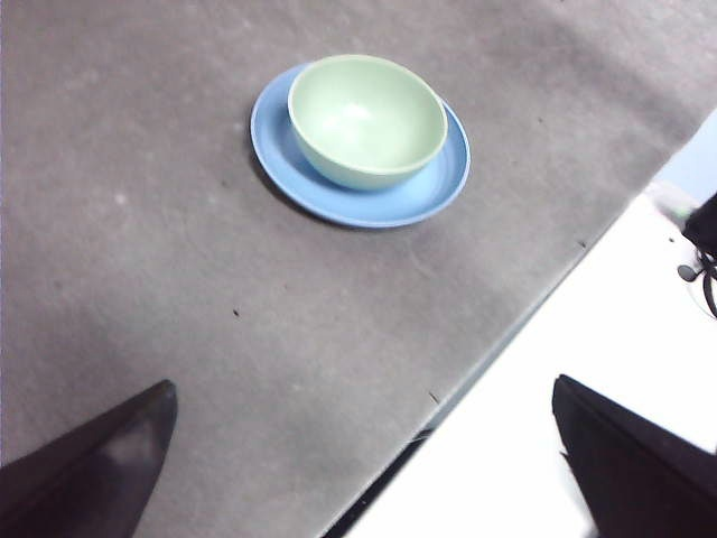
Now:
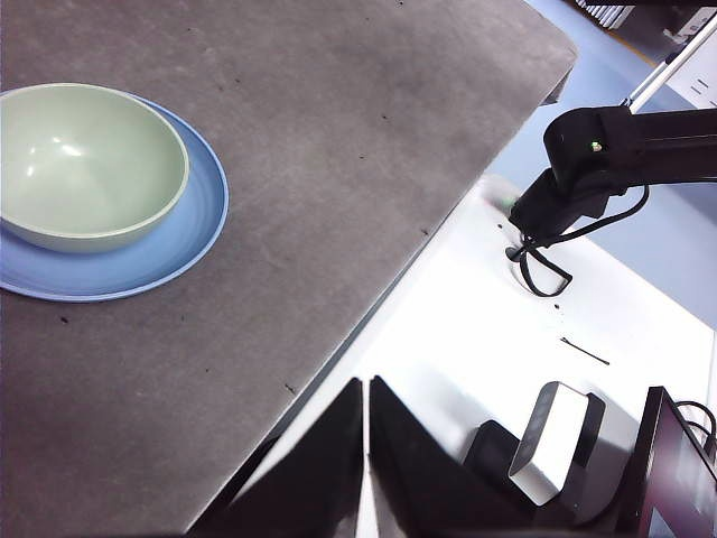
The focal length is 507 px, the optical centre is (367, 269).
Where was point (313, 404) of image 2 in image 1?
[456, 416]
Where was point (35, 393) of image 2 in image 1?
[210, 377]
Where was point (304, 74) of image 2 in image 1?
[458, 79]
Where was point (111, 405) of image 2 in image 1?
[272, 394]
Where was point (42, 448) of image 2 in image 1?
[213, 428]
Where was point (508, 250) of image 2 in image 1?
[680, 268]
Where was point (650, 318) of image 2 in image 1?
out of view
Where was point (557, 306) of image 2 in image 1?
out of view
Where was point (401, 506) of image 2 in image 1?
on the gripper
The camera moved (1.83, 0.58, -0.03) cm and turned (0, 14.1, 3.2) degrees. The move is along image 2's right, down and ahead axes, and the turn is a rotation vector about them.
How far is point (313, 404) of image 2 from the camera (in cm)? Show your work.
Same point in image 1: (456, 416)
Lens distortion: small
Without the rotation = (456, 416) rotated by (0, -14.1, -3.2) degrees = (338, 412)
Shift in x = 338 - 313 = 25 px
Pixels from centre = 338 - 367 = -29 px
Depth = (focal length · move right - pixels from centre · move ahead) / shift = (507 · 1.83 - (-29) · (-0.03)) / 25 = (927.81 - 0.87) / 25 = 926.94 / 25 = 37.1 cm
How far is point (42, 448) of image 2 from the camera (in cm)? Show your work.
Same point in image 1: (213, 428)
Lens distortion: small
Without the rotation = (213, 428) rotated by (0, -14.1, -3.2) degrees = (73, 459)
Shift in x = 73 - 42 = 31 px
Pixels from centre = 73 - 367 = -294 px
Depth = (focal length · move right - pixels from centre · move ahead) / shift = (507 · 1.83 - (-294) · (-0.03)) / 31 = (927.81 - 8.82) / 31 = 918.99 / 31 = 29.6 cm
